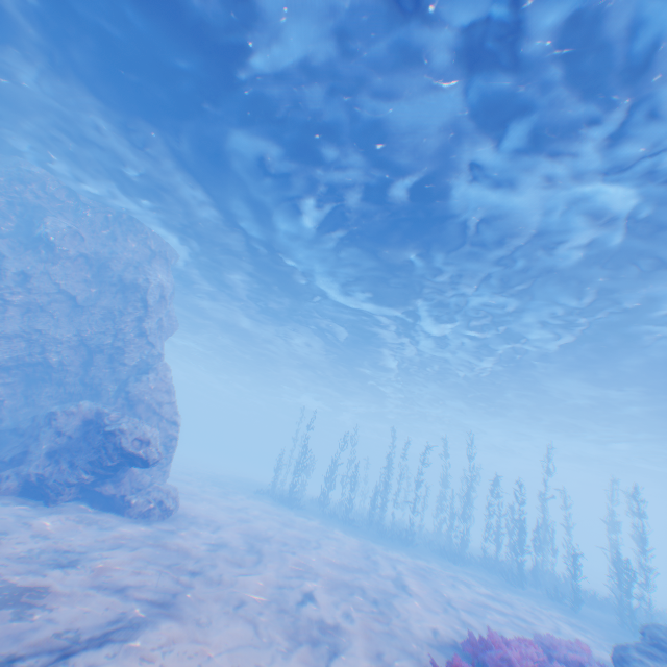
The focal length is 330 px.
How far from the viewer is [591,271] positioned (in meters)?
13.1

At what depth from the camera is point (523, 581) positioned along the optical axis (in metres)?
18.9

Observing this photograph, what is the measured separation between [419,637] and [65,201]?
22744 millimetres

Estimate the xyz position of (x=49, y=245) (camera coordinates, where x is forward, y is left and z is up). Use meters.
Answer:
(14.95, 12.73, 3.95)

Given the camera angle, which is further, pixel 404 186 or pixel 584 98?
pixel 404 186

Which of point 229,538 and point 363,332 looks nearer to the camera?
point 229,538

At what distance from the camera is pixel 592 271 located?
13.1m

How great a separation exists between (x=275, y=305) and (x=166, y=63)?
15.2 m

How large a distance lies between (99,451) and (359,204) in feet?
41.1

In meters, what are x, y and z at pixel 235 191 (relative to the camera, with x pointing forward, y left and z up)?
(14.13, 4.17, 6.03)

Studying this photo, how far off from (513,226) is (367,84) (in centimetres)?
700

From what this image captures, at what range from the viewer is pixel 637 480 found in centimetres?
4675

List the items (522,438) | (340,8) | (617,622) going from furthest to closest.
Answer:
(522,438) → (617,622) → (340,8)

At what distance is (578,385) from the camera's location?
903 inches

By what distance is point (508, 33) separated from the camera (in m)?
7.35

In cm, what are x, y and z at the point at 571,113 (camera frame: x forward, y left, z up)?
(841, -600, 556)

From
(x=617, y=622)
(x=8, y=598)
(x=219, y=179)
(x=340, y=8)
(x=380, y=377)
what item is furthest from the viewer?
(x=380, y=377)

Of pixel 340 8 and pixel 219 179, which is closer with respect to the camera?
pixel 340 8

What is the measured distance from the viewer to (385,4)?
7.43m

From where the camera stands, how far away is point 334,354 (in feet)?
99.9

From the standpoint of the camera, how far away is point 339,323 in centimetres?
2383

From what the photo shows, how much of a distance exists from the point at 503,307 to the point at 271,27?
14.7m

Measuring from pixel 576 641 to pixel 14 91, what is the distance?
25918 mm
